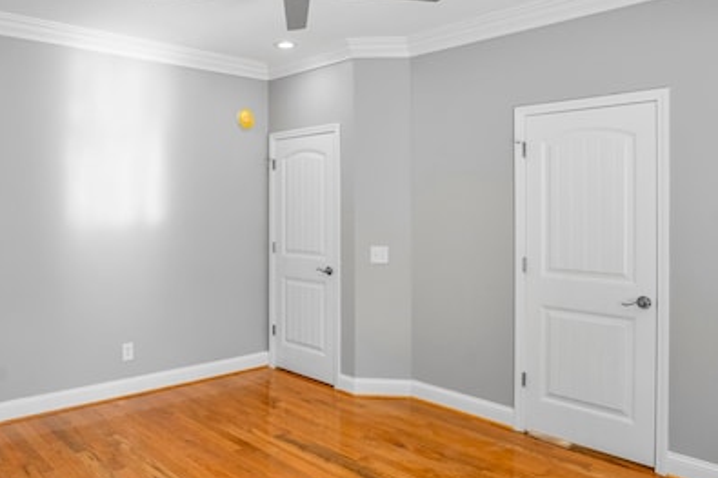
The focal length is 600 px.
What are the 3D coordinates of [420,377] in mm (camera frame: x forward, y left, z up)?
(4637, -456, -1057)

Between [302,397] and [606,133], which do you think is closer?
[606,133]

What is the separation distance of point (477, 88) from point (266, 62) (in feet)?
6.25

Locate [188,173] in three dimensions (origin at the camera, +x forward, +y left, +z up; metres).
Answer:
(4.85, 1.41, 0.54)

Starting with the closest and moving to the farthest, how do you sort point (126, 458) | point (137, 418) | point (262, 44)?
1. point (126, 458)
2. point (137, 418)
3. point (262, 44)

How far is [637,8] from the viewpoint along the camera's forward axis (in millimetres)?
3658

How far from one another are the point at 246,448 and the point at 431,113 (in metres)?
2.69

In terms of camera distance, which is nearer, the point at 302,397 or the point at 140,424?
the point at 140,424

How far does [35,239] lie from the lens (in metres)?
3.91

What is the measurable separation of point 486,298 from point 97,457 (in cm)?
272

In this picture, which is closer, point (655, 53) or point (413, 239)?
point (655, 53)

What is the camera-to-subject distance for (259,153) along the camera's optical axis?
17.7 ft

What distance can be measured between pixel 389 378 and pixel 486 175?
168 cm

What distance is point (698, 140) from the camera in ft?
11.3

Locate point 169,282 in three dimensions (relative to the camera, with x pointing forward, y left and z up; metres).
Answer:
(4.72, 1.54, -0.35)

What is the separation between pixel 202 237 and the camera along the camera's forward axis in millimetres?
4951

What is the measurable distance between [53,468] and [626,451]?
3.26 m

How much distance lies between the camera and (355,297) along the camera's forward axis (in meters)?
4.72

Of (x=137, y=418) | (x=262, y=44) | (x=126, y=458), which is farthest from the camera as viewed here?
(x=262, y=44)

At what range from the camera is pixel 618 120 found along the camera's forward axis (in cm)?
370

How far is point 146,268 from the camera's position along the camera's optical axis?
4.56 meters

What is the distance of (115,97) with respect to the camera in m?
4.36

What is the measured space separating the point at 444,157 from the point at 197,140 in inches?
78.6
